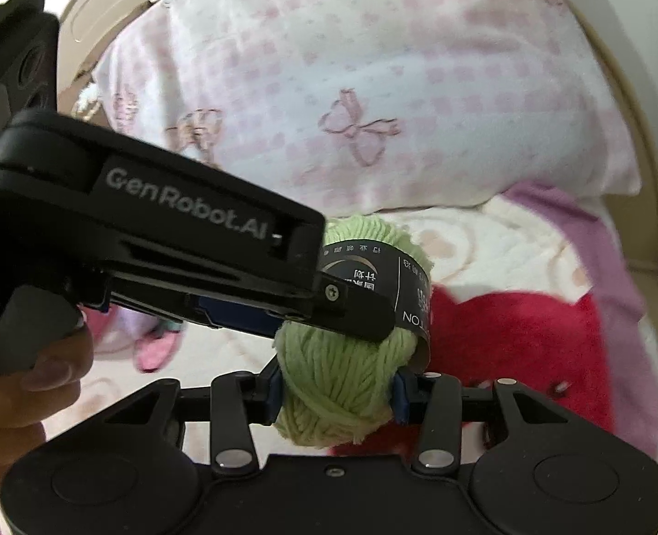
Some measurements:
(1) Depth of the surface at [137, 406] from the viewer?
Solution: About 2.9 inches
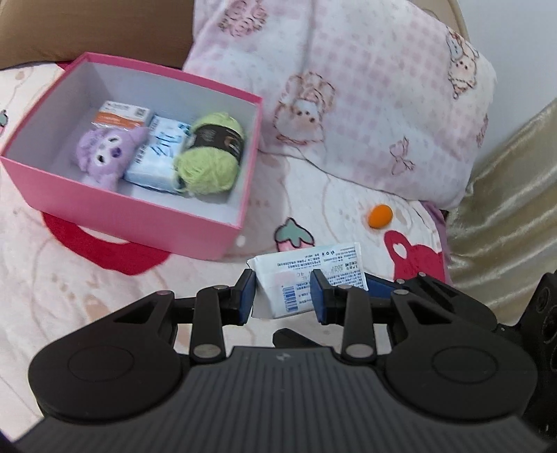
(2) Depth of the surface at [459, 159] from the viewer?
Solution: About 18.6 inches
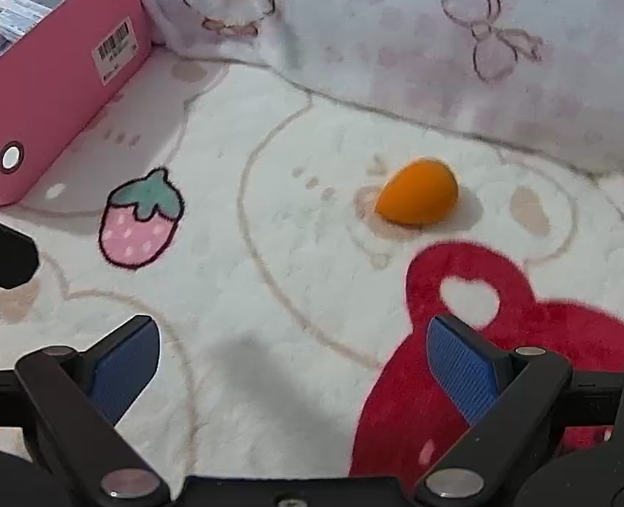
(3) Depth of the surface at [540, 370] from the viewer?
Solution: About 3.5 inches
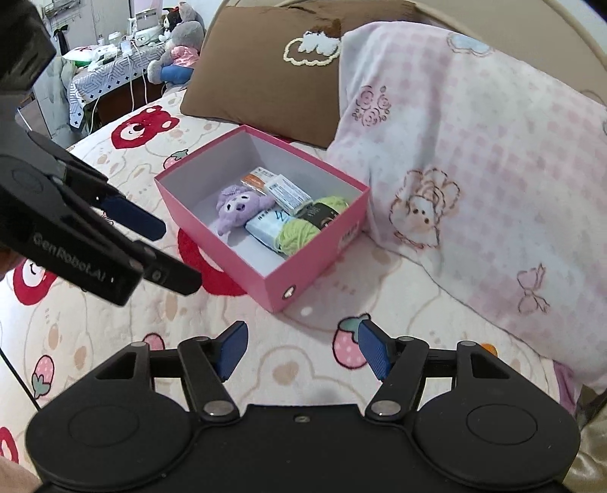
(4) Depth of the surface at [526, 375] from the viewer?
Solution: About 11.7 inches
